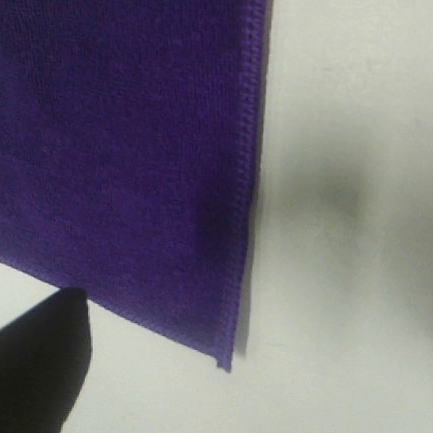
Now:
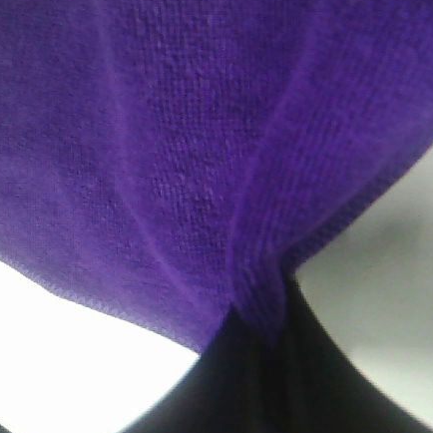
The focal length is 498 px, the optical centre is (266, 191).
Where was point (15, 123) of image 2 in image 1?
out of view
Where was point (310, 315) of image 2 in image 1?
on the gripper
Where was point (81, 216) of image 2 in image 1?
out of view
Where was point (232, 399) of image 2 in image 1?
on the gripper
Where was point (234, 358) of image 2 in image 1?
on the gripper
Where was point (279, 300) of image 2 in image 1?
on the gripper
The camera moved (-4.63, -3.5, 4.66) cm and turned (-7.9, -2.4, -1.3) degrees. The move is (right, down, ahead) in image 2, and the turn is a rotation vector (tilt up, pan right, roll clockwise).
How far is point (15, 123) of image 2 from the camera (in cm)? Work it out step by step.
Same point in image 1: out of view, so can't triangulate
Depth by eye ≈ 13.0 cm
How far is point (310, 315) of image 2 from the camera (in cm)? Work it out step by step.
Same point in image 1: it moves with the camera, so can't triangulate
Depth by eye ≈ 9.9 cm
